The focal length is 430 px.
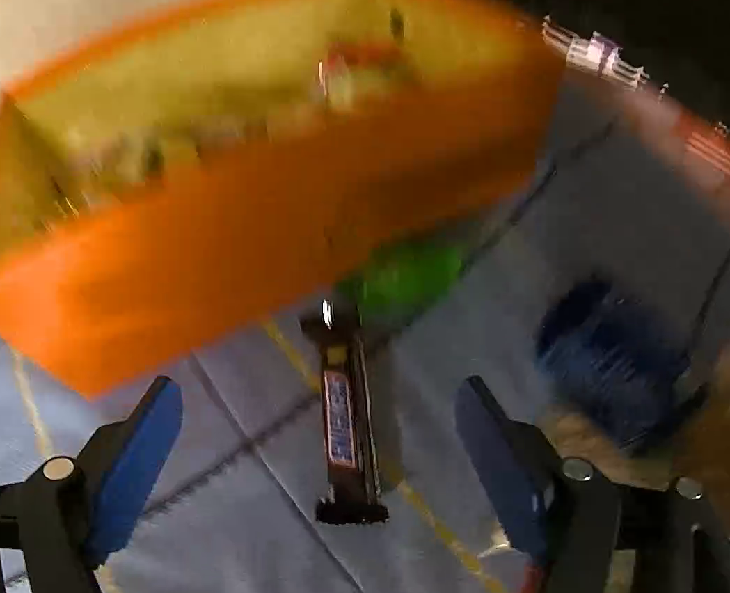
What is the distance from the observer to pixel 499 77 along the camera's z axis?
0.611 feet

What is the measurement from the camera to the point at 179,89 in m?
0.287

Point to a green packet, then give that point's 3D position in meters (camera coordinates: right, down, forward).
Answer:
(410, 273), at (0.024, -0.012, 0.230)

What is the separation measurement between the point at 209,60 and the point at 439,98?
0.701ft

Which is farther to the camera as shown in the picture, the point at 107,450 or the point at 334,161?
the point at 334,161

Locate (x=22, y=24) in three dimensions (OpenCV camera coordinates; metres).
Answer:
(-0.262, -0.212, 0.202)

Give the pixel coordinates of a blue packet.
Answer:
(609, 350)

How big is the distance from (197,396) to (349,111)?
0.150 metres

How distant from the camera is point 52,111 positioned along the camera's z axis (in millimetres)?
232

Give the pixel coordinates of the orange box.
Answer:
(253, 231)

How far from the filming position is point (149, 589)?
0.149 meters

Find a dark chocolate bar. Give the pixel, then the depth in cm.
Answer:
(348, 420), 18.8 cm

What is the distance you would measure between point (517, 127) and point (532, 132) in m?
0.020

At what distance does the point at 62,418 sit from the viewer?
0.197m

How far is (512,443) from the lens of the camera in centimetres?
8.4

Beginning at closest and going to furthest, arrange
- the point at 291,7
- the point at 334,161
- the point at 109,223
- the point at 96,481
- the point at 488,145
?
the point at 96,481, the point at 109,223, the point at 334,161, the point at 488,145, the point at 291,7

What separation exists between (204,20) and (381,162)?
0.206 meters

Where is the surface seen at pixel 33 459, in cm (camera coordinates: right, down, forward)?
(-18.8, 10.0, 18.1)

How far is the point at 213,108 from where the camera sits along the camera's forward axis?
318mm

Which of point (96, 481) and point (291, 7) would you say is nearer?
point (96, 481)

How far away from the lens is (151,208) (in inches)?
5.30
